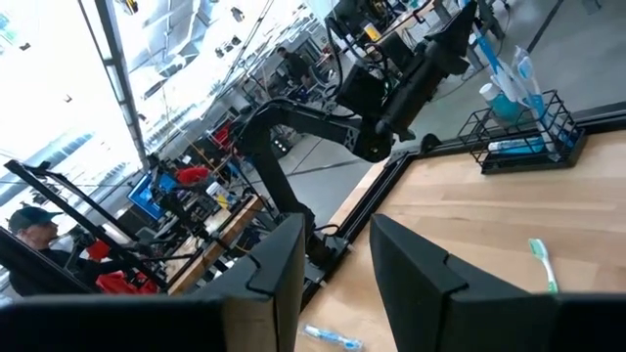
[INFO] gripper-frame up/down to the toothbrush at (538, 247) (millimetres; count up as positive): -189
[INFO] axial distance tip to the toothbrush at (538, 247) (millimetres): 270
[INFO] gripper lateral delta to the toothbrush at (538, 247) (millimetres; count right as positive): 298
